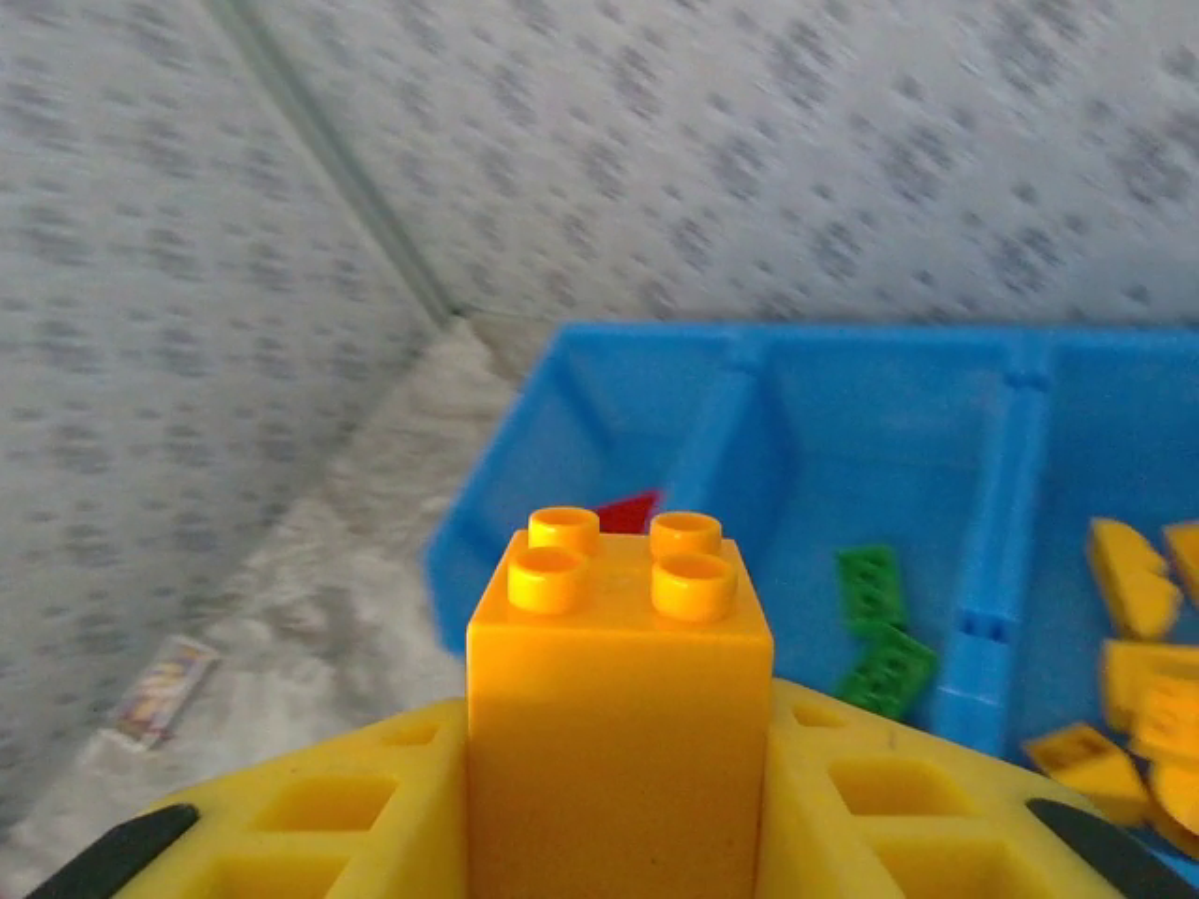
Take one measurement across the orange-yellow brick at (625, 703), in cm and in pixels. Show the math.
True size ≈ 3.1 cm
Opposite edges: (469, 703), (769, 703)
Size in the image = 769 - 469 = 300 px
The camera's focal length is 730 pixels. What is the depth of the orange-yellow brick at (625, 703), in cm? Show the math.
Depth = focal length · true size / size in the image = 730 · 3.1 / 300 = 7.5 cm
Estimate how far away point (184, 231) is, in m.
0.644
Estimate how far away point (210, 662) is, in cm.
62.0
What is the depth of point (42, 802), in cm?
60.1
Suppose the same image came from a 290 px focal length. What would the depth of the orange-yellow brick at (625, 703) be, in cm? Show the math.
Depth = focal length · true size / size in the image = 290 · 3.1 / 300 = 3.0 cm
